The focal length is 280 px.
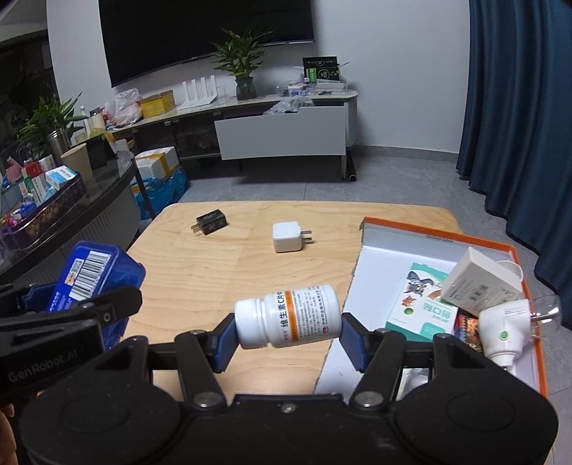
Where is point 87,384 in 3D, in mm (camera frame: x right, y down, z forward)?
(-51, 37, 48)

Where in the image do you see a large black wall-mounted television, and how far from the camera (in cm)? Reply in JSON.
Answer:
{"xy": [205, 30], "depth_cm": 121.8}

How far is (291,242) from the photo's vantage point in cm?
38.9

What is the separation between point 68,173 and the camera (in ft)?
1.70

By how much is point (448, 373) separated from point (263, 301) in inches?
3.75

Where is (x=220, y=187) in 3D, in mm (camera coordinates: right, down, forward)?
(-355, -247, 1466)

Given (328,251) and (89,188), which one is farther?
(89,188)

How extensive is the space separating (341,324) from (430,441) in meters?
0.09

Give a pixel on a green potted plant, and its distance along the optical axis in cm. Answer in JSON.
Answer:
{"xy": [241, 73], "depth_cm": 124.3}

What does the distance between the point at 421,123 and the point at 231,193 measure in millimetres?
1209

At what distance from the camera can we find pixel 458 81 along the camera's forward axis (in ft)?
3.98

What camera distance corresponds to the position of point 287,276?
35.8 cm

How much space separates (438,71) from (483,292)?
5.148 feet

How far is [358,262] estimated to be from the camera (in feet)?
1.19

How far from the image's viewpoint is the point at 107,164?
0.74m

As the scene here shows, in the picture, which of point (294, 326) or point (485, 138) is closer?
point (294, 326)

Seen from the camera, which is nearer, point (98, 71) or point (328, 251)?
point (328, 251)

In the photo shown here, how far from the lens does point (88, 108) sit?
1628mm

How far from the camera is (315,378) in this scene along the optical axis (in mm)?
239
